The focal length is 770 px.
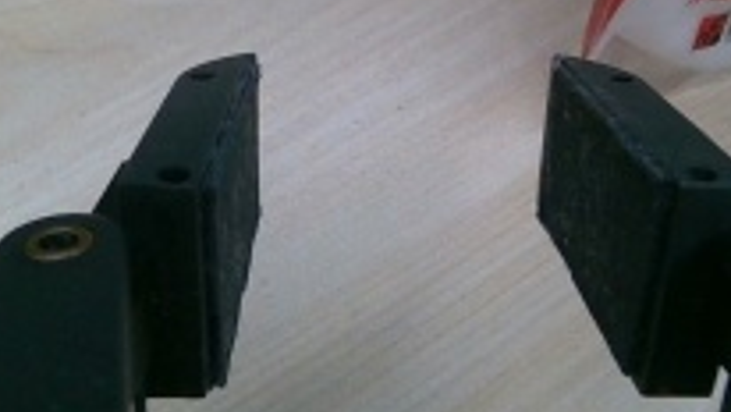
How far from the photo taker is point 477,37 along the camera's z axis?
18.5cm

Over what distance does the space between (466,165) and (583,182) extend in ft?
0.23

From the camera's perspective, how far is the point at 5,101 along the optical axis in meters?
0.16

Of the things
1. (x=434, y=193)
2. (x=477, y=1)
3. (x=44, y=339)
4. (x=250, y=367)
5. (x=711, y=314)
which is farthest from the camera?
(x=477, y=1)

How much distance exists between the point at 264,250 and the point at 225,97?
2.39 inches

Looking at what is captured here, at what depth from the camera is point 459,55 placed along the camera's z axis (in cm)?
18.2

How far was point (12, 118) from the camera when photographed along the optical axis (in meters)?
0.15

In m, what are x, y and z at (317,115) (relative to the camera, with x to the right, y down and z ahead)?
(-0.011, -0.020, 0.168)

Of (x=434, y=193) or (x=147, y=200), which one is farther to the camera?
(x=434, y=193)

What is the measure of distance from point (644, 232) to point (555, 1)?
0.416 feet

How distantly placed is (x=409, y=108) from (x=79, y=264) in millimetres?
112

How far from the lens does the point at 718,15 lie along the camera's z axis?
6.27 inches

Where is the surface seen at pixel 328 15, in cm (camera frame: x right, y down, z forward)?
(-0.9, -4.5, 18.1)

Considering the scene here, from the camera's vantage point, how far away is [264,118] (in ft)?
0.54

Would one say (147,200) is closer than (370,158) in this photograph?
Yes

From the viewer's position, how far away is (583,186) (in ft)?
0.32

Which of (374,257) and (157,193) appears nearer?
(157,193)

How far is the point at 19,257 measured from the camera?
0.07 metres

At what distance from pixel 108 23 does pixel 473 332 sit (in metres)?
0.10

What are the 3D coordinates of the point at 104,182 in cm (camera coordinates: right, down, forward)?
(-5.2, -0.5, 15.3)

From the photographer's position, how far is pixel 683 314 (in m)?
0.08

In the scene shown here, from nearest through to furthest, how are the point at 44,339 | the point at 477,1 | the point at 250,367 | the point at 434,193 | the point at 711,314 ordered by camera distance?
the point at 44,339 → the point at 711,314 → the point at 250,367 → the point at 434,193 → the point at 477,1
